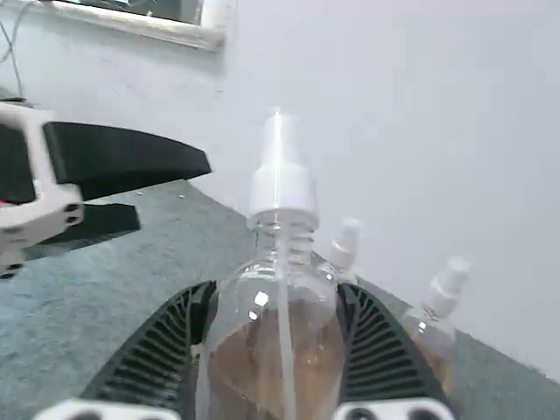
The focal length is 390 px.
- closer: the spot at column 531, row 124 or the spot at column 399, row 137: the spot at column 531, row 124
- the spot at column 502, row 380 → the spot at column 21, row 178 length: 45.2 cm
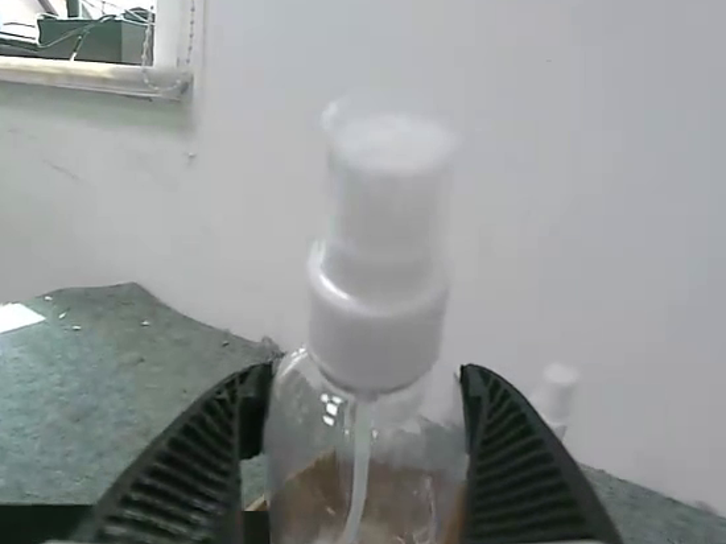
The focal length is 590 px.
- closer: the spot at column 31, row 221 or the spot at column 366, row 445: the spot at column 366, row 445
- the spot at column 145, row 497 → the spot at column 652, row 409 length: 43.9 cm
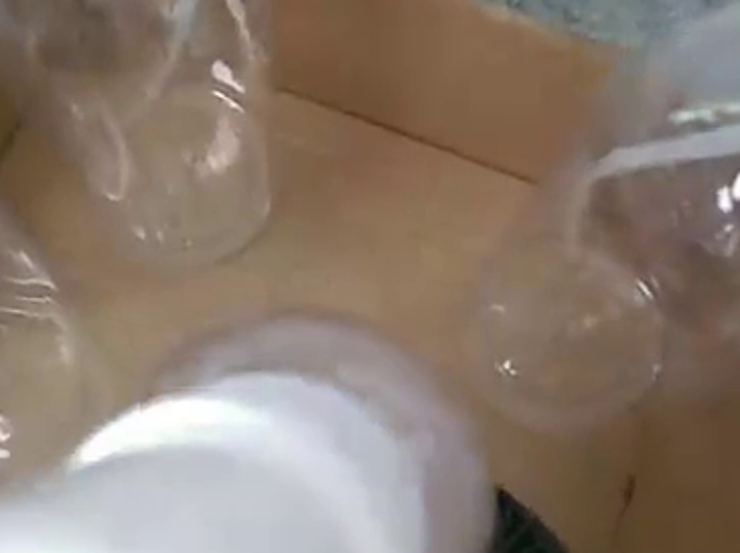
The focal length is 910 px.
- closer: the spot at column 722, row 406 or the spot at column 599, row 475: the spot at column 722, row 406
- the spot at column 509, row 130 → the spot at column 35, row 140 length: 10.6 cm
